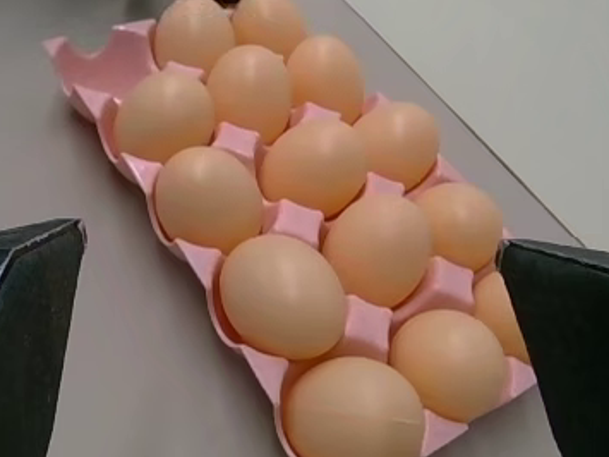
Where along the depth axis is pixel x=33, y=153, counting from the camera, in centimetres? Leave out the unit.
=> 28.8
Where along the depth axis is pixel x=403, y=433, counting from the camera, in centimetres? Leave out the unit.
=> 20.8
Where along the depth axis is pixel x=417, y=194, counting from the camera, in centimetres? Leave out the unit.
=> 30.1
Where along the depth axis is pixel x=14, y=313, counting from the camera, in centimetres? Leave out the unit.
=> 7.0
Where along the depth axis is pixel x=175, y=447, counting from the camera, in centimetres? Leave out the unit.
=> 22.5
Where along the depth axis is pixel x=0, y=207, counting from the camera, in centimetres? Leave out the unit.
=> 26.5
